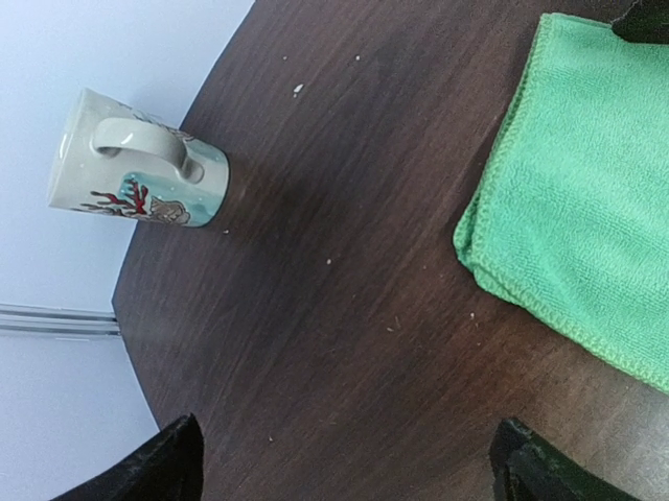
If I poke the mug on its left side, will it slide toward the centre of the photo?
a: yes b: no
Answer: a: yes
If the robot was trying to centre the mug, did its aim overshoot to the left?
a: no b: yes
Answer: a: no
Would turning the camera right reduce the error in centring the green towel at <562, 229>?
a: no b: yes
Answer: b: yes
